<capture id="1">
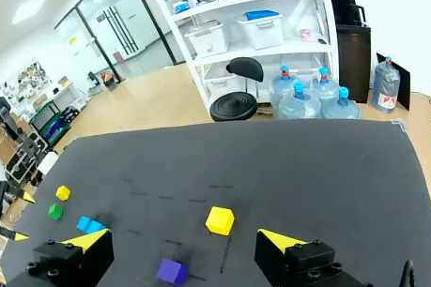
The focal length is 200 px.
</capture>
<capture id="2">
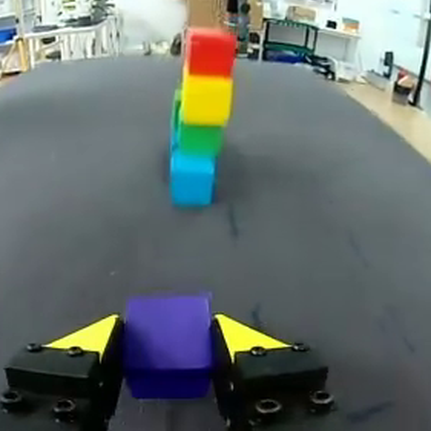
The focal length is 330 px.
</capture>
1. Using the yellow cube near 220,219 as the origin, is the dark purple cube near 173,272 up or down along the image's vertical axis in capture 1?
down
